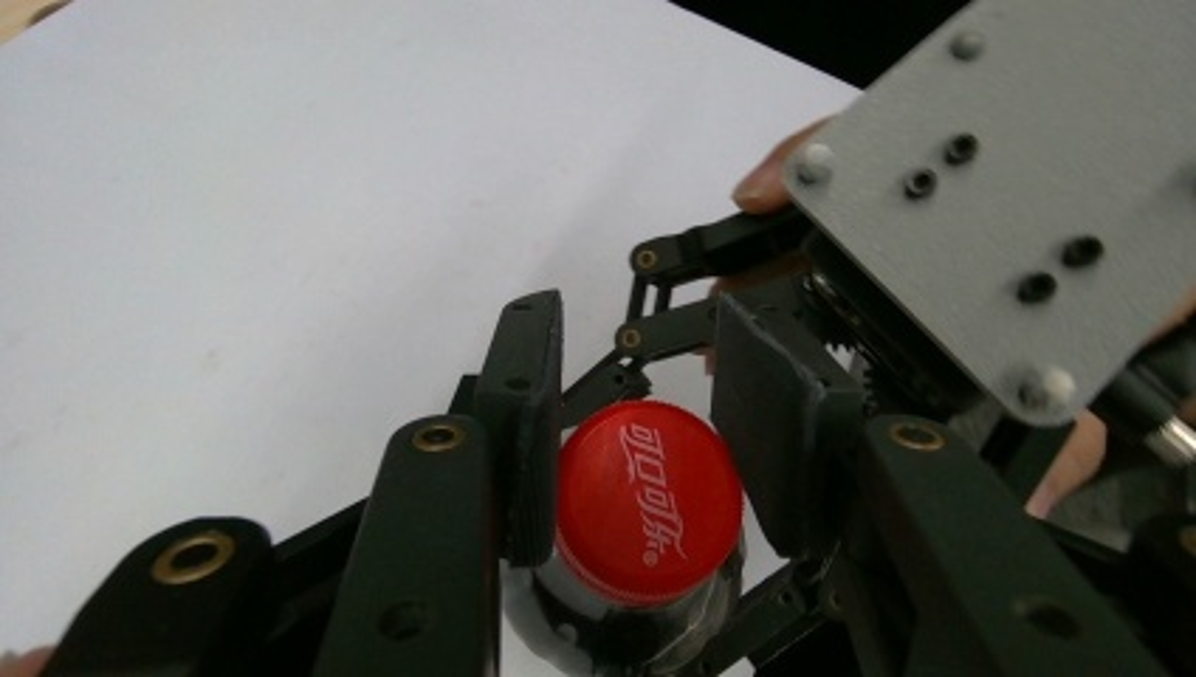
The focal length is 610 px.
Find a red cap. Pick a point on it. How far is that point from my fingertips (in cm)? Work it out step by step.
Where the fingertips would meet: pixel (653, 349), depth ~ 11.2 cm
Red cap: pixel (650, 503), depth ~ 9.0 cm
Ahead = object depth - fingertip depth = 9.0 - 11.2 = -2.2 cm
Right of the fingertips ~ -0.2 cm
Down from the fingertips ~ 2.2 cm
Total distance = sqrt(ahead**2 + right**2 + down**2) = sqrt((-2.2)**2 + (-0.2)**2 + 2.2**2) = 3.1 cm
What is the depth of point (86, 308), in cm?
27.3
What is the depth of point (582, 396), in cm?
17.3
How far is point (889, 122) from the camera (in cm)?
10.3
